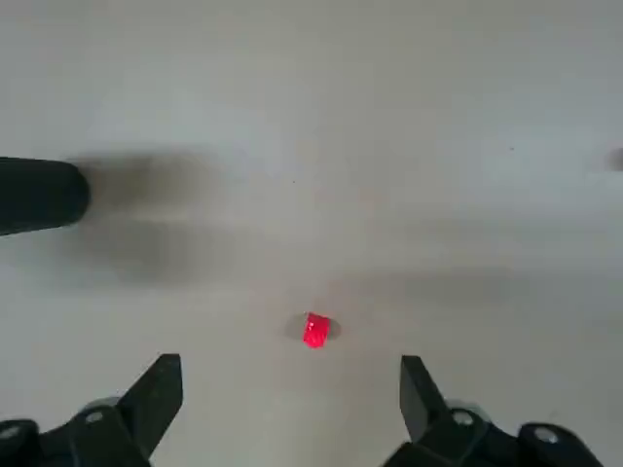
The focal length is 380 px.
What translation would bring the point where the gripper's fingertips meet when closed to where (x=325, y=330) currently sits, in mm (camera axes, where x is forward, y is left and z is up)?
(397, -26, -83)

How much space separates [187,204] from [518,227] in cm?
46.4

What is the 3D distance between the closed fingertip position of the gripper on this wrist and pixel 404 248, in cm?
40.2

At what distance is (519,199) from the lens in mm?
513

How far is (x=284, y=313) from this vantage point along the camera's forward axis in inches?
21.93

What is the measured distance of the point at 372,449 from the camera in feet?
1.905

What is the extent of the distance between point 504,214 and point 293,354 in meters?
0.362

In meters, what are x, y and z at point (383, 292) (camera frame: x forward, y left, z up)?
(0.545, -0.101, -0.077)

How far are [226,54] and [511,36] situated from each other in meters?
0.379

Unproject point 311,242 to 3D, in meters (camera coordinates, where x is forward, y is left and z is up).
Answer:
(0.537, 0.003, -0.005)

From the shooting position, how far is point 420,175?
51.3 centimetres

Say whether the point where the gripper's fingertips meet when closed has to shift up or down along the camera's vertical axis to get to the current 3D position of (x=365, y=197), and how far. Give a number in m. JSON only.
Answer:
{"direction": "up", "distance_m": 0.107}

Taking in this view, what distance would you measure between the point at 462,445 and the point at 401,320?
0.478 m

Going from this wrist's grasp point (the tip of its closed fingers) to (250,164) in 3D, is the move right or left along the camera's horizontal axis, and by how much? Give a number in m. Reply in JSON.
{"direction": "left", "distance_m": 0.078}

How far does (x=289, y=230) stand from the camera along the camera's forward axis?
53.6cm

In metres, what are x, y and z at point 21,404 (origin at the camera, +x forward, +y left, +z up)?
(0.597, 0.464, -0.264)

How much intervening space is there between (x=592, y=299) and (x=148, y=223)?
644 millimetres

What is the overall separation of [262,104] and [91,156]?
255 mm

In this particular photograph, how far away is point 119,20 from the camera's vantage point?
0.500 m

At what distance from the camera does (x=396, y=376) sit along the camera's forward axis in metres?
0.563

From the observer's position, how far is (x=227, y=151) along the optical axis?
1.715 ft

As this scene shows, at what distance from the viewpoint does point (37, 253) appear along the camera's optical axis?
56.0 cm
